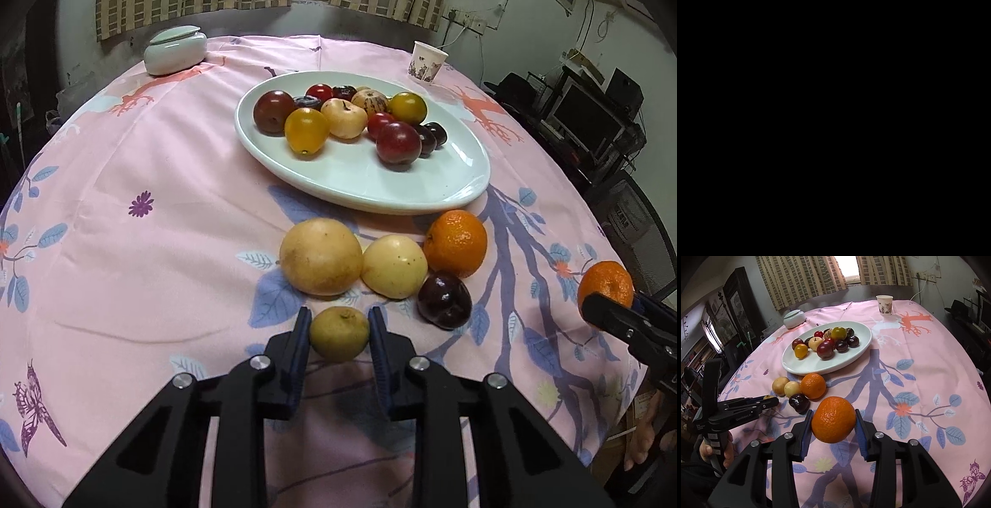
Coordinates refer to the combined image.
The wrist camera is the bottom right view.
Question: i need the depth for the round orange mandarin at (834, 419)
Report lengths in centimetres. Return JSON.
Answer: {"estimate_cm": 9.4}

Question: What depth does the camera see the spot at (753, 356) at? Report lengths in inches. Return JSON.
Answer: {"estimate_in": 19.3}

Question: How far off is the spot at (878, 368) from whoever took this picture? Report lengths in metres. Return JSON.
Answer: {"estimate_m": 0.227}

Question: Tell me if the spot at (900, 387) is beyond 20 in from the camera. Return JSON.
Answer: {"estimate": false}

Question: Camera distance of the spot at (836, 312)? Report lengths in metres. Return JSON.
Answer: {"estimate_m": 0.567}

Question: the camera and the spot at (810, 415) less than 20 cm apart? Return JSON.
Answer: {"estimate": true}

